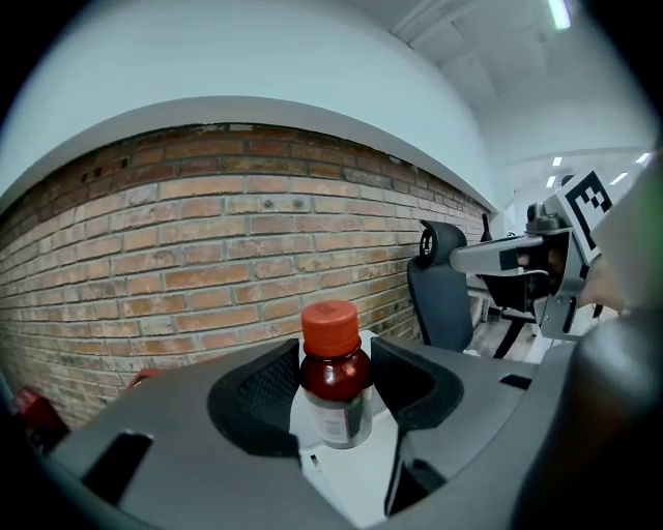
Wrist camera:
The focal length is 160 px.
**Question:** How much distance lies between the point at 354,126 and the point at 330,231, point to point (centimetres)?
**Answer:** approx. 32.3 cm

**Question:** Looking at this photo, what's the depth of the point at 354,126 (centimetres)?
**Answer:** approx. 36.1 cm

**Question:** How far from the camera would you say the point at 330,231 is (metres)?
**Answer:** approx. 0.468 m

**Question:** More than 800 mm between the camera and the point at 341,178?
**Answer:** no

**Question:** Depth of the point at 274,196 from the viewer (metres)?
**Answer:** approx. 0.384 m

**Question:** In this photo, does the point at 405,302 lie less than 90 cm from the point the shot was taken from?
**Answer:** yes

